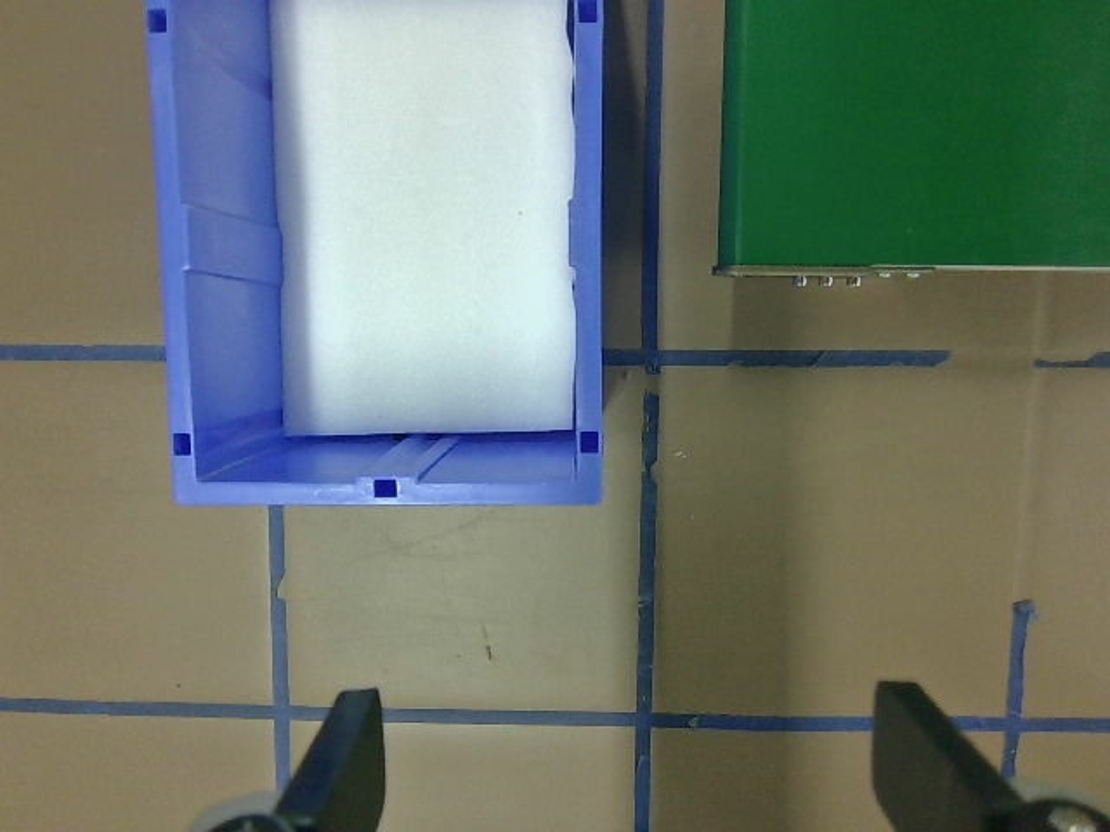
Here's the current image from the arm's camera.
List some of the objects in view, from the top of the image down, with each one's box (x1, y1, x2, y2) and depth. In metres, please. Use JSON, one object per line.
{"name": "blue plastic bin", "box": [146, 0, 604, 504], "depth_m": 0.393}
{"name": "white foam sheet", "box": [271, 0, 576, 435], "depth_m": 0.459}
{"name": "green box", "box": [716, 0, 1110, 274], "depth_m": 0.412}

